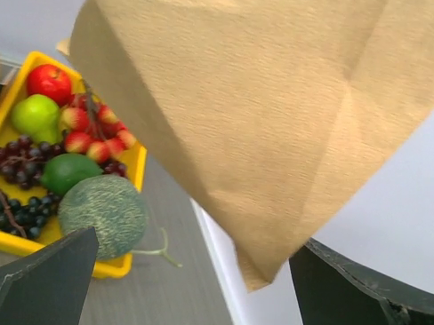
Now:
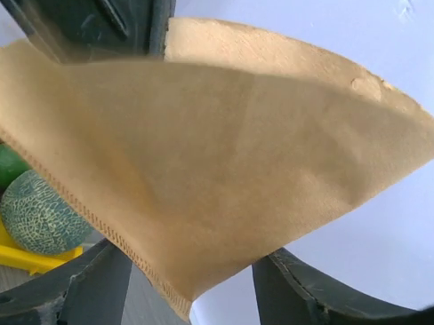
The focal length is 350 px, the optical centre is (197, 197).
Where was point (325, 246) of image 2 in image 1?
[381, 263]
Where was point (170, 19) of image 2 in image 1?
moved
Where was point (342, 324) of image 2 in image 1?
on the gripper
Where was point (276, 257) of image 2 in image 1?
on the gripper
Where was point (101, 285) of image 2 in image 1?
on the gripper
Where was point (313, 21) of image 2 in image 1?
hidden
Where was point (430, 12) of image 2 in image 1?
out of view
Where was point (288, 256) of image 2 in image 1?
on the gripper
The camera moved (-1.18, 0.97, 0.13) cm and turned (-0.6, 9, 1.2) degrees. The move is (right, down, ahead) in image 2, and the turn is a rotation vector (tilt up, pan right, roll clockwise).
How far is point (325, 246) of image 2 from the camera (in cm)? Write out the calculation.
In image 1: (381, 263)
Lens distortion: small
With the camera's turn undone = (381, 263) rotated by (0.6, -9, -1.2) degrees = (317, 252)
Shift in x = 317 - 325 = -8 px, too small to triangulate
Depth by eye ≈ 53.7 cm
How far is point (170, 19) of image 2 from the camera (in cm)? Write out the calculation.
In image 1: it moved, so can't triangulate
Depth by eye ≈ 11.2 cm
